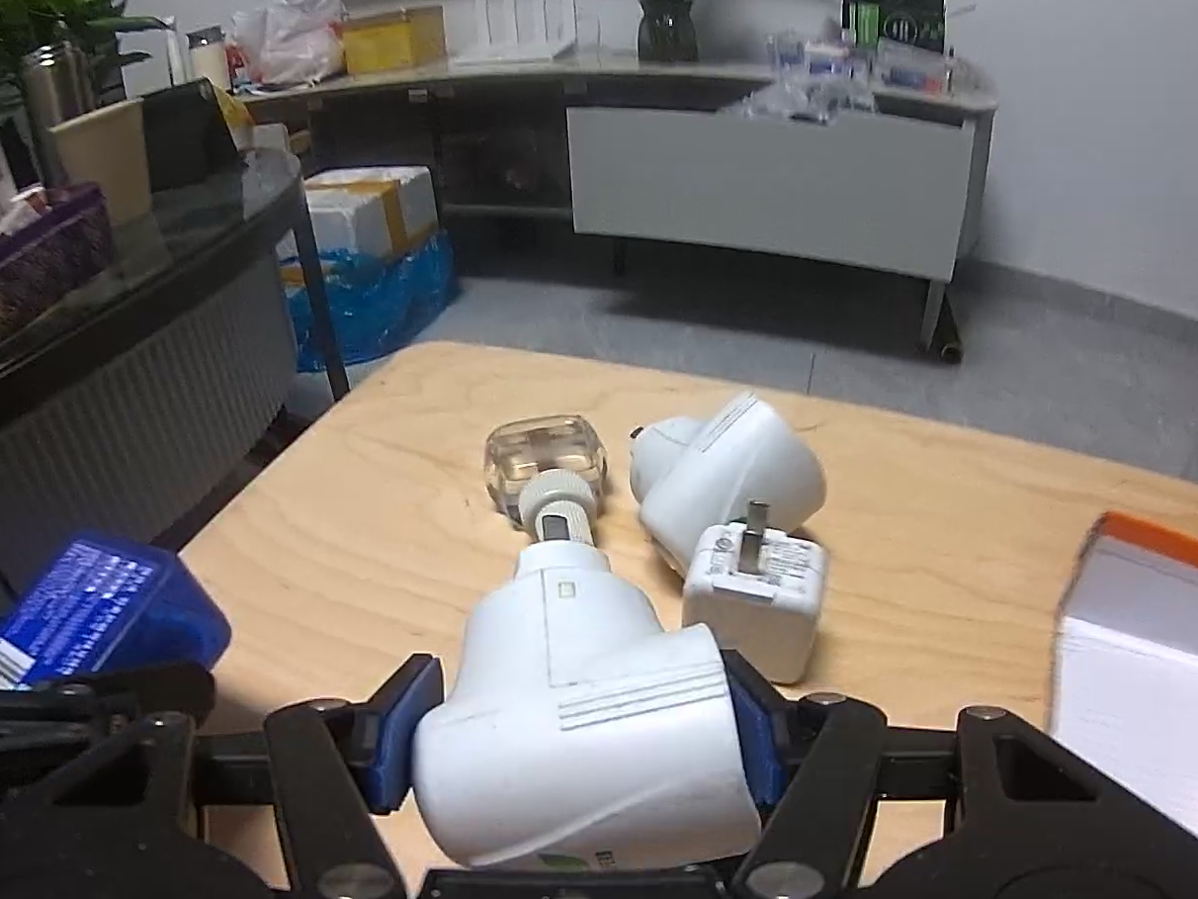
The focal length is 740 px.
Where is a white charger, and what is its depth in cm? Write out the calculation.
Position in the image: (754, 601)
Edges: (695, 546), (818, 626)
Apparent size = √((818 − 695)² + (626 − 546)²) = 147 px
Physical size ≈ 4.1 cm
Depth = focal length × physical size / apparent size = 740 × 4.1 / 147 = 20.6 cm
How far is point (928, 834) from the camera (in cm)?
16.5
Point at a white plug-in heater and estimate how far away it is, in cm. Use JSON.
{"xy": [586, 720], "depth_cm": 9.6}
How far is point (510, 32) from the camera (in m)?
1.235
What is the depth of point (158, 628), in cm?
14.8
